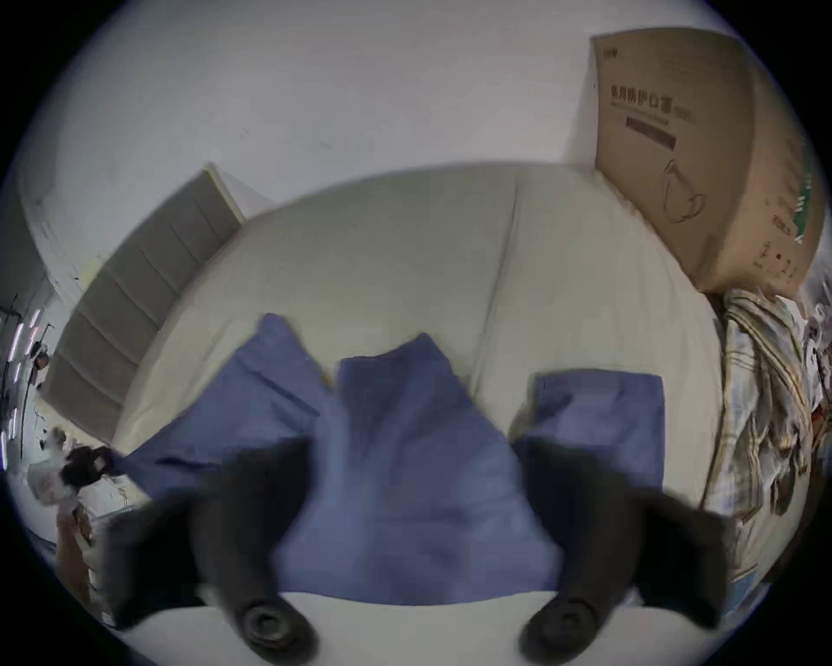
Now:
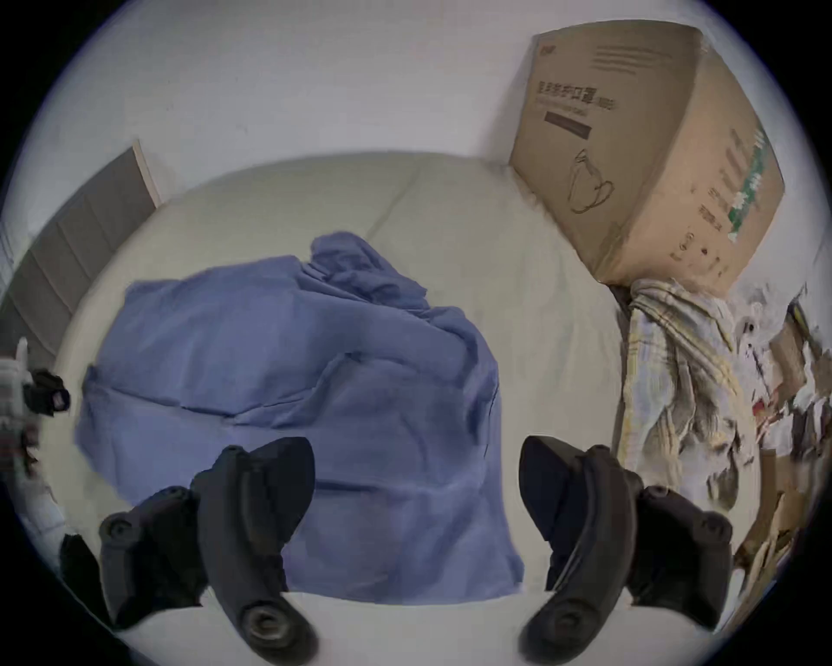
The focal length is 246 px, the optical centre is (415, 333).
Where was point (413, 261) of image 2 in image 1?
[551, 281]
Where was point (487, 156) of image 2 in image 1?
[574, 161]
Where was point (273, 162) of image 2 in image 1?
[362, 180]
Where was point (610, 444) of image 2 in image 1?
[714, 446]
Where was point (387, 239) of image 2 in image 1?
[520, 258]
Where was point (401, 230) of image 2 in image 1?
[529, 249]
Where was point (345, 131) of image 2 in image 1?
[432, 145]
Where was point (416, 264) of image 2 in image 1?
[555, 284]
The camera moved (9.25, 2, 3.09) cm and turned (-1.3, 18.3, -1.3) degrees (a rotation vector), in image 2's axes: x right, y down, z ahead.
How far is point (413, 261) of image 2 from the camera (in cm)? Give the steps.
In image 1: (551, 281)
Lens distortion: too large to triangulate
Depth by eye ≈ 33.0 cm
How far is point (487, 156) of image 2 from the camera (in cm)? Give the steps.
In image 1: (574, 161)
Lens distortion: too large to triangulate
Depth by eye ≈ 71.8 cm
